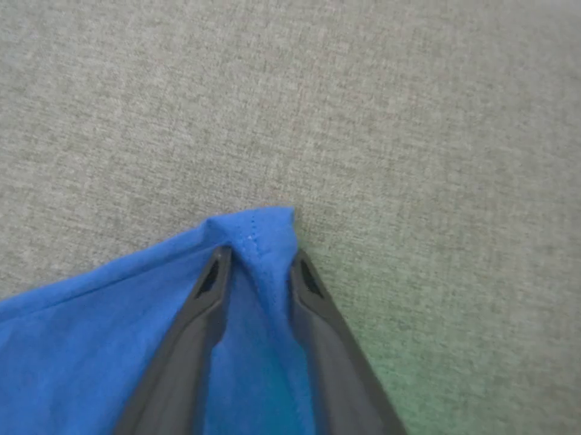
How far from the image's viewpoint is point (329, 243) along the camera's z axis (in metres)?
0.10

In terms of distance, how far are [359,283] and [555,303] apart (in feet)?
0.25

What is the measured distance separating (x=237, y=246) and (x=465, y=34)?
132 millimetres

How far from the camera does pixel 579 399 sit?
4.48 inches

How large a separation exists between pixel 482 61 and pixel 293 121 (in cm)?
8.7

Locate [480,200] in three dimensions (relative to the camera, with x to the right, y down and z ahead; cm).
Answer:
(7.1, -0.6, 11.8)

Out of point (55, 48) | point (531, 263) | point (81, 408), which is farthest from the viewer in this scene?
point (531, 263)

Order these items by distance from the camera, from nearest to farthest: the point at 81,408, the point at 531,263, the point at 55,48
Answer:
the point at 81,408 < the point at 55,48 < the point at 531,263

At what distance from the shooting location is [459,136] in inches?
4.77

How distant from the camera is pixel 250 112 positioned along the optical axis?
0.11m

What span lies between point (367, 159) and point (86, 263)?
3.99 inches

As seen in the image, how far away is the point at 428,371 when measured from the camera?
0.10 meters

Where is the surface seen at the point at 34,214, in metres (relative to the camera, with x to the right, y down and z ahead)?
(-0.082, -0.001, 0.086)

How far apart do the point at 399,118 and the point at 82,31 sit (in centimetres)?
12.3

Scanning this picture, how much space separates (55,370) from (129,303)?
0.03 m

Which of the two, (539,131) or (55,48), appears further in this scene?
(539,131)

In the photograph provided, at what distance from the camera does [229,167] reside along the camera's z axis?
10.1cm

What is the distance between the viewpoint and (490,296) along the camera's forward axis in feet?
0.37

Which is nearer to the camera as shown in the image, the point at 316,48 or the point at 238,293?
the point at 238,293

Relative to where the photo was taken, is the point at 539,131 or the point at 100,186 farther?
the point at 539,131

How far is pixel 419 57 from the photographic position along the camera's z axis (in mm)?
124

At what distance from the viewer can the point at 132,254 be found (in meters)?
0.09

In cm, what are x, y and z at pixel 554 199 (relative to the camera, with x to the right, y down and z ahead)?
(10.4, -0.7, 12.5)
